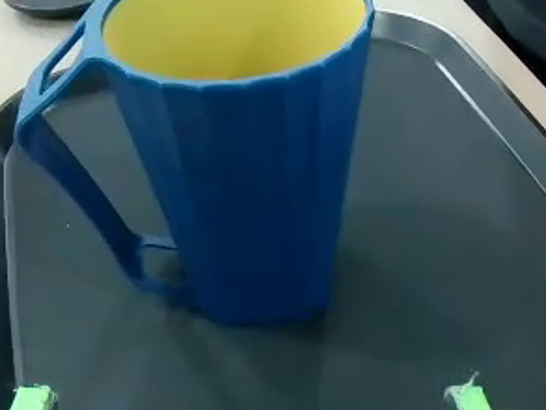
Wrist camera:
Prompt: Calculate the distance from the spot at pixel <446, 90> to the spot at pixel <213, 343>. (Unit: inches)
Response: 7.5 in

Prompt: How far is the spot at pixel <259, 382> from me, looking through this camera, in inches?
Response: 9.3 in

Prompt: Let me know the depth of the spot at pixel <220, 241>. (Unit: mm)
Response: 211 mm

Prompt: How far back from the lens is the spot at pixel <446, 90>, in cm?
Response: 34.9 cm

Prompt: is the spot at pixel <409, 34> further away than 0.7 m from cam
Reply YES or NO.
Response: NO

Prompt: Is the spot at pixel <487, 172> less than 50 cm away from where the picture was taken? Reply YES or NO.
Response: YES

